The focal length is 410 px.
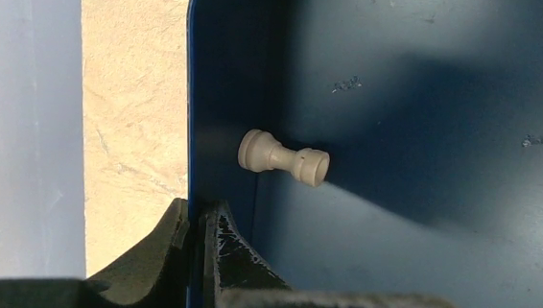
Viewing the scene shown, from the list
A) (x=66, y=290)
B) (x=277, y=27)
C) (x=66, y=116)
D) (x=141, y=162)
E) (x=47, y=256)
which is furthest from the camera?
(x=47, y=256)

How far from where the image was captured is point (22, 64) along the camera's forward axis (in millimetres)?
209

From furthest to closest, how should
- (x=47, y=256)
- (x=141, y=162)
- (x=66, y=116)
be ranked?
(x=47, y=256) → (x=66, y=116) → (x=141, y=162)

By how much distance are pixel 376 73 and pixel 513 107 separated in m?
0.04

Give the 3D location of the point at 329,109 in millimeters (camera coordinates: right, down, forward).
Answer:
(21, -16, 155)

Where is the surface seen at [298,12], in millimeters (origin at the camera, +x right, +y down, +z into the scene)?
(9, -50, 145)

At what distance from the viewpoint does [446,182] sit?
0.15 m

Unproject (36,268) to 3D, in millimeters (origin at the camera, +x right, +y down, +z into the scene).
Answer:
(-164, 80, 273)

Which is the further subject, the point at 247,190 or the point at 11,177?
the point at 11,177

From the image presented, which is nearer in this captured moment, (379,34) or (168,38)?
(379,34)

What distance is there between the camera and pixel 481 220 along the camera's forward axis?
0.15 metres

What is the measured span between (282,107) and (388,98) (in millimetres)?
39

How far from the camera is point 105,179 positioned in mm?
231

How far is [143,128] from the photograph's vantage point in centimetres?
20.4

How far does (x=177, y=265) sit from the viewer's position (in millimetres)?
89

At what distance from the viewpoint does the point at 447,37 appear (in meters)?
0.13

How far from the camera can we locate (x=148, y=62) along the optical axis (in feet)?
0.62

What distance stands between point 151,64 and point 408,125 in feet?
0.38

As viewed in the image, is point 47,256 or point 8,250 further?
point 47,256

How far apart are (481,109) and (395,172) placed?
34 mm

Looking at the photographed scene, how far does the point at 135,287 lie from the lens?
71mm

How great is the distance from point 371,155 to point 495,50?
0.05 m

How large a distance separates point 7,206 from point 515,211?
257mm
